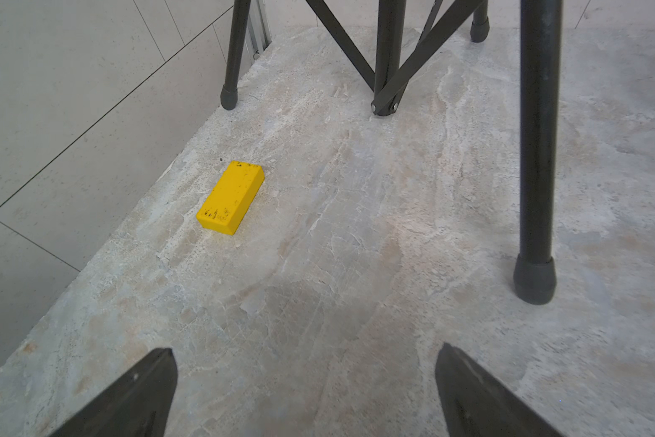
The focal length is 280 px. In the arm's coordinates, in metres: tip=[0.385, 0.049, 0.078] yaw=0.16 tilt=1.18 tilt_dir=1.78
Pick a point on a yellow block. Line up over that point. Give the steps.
Yellow block: at (231, 200)
Spot straight below the gripper: (324, 392)
Gap right in the image ≈ -0.069 m
Gap up in the image ≈ 0.121 m
Image right, in the arm's axes = (cos(yaw), sin(yaw)) = (cos(0.16), sin(0.16)) = (0.987, 0.159)
Image up, in the arm's axes = (-sin(yaw), cos(yaw)) = (-0.159, 0.987)
Move = gap right * image right + gap up * image up = -0.069 * (0.987, 0.159) + 0.121 * (-0.159, 0.987) = (-0.087, 0.108) m
New position = tip + move = (0.385, 0.049) + (-0.087, 0.108) = (0.298, 0.157) m
Distance to move = sqrt((-0.087)^2 + 0.108^2) = 0.139 m
Lined up to begin with (within 0.02 m)? 0.139 >= 0.02, so no
